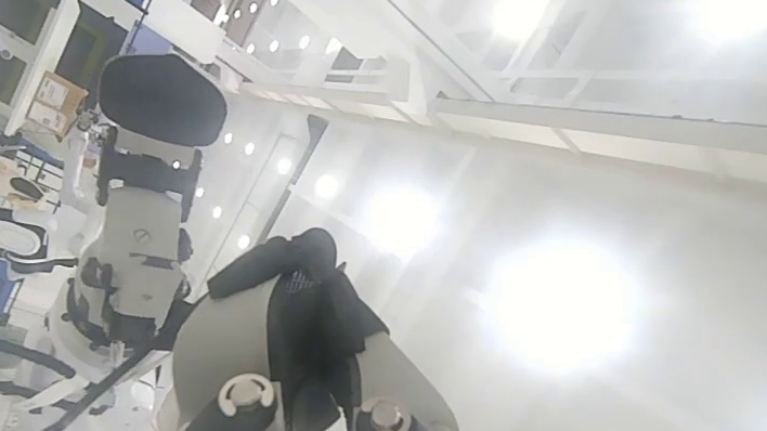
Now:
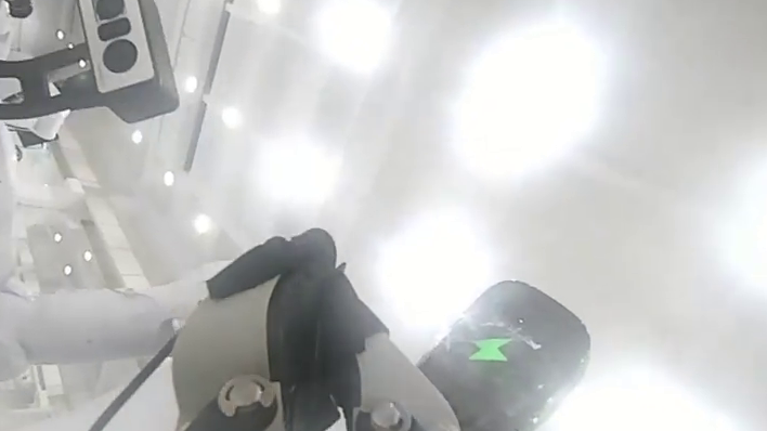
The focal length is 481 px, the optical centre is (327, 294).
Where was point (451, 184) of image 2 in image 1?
[475, 372]
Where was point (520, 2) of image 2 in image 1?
[548, 225]
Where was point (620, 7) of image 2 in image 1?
[639, 243]
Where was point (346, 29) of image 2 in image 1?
[391, 221]
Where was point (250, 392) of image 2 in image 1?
moved
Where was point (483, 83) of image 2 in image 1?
[511, 286]
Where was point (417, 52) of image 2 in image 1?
[452, 250]
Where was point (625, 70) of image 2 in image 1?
[646, 297]
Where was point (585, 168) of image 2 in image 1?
[609, 380]
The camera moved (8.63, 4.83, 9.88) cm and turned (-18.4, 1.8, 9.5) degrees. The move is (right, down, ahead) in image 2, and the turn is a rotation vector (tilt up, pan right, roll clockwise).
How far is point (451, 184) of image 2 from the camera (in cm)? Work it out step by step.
In image 1: (475, 372)
Lens distortion: small
With the camera's turn undone = (475, 372) rotated by (18.4, -1.8, -9.5) degrees = (458, 192)
Parallax in y = 192 - 184 = 8 px, too small to triangulate
Estimated depth ≈ 437.2 cm
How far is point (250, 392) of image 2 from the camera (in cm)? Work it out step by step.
In image 1: it moved, so can't triangulate
Estimated depth ≈ 9.5 cm
